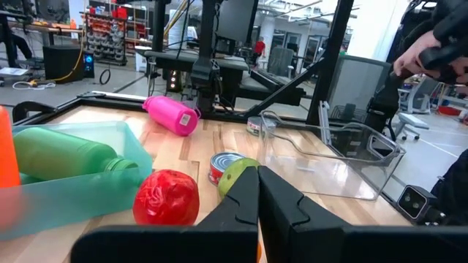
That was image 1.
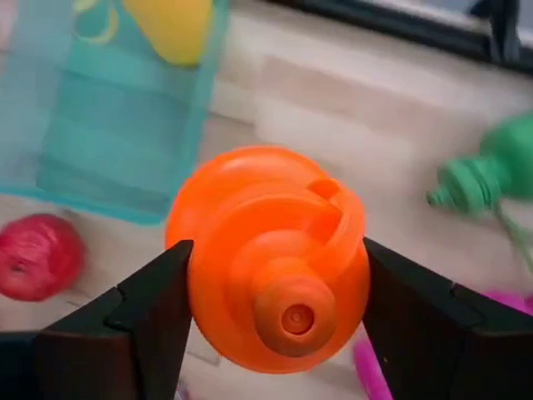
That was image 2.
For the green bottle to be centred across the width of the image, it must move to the left.
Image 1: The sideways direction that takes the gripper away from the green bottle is right.
